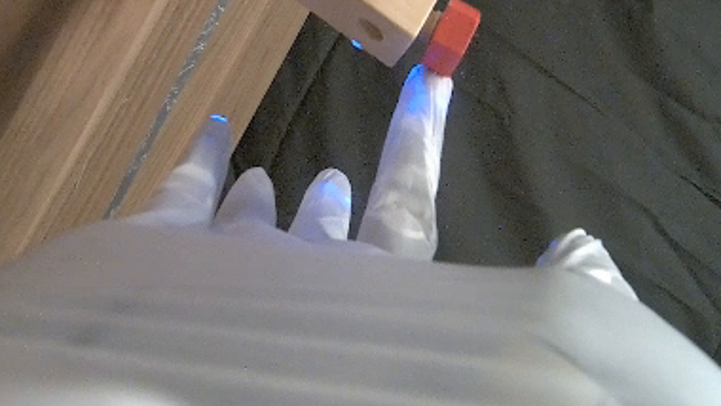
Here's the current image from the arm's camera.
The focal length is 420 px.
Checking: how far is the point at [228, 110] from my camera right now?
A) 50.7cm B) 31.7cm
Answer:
A
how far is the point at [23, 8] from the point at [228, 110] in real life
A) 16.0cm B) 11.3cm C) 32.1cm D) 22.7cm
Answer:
C
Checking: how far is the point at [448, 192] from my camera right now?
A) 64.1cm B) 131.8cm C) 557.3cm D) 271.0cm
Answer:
A
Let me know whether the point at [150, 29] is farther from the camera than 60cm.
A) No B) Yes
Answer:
A
